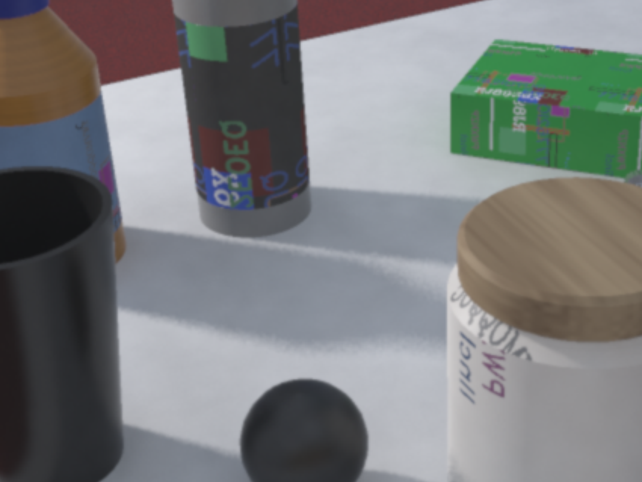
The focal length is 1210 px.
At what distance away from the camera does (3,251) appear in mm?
424

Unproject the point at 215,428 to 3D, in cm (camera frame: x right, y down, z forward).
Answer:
(-3.9, 6.9, 44.5)

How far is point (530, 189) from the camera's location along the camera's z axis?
1.221ft

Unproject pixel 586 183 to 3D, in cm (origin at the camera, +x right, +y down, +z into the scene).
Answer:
(8.3, -1.8, 37.3)

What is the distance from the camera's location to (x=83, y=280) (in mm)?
377

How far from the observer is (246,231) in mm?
562

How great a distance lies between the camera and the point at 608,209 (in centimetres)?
35.9

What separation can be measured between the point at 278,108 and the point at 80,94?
8.7 cm

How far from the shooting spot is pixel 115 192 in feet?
1.782

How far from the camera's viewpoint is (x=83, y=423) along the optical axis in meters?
0.405

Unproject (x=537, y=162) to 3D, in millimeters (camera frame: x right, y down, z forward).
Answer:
(109, -40, 607)

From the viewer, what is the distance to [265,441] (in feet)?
1.261

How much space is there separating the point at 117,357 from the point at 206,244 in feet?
0.505

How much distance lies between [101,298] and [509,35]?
447 mm

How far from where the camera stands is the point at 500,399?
13.52 inches
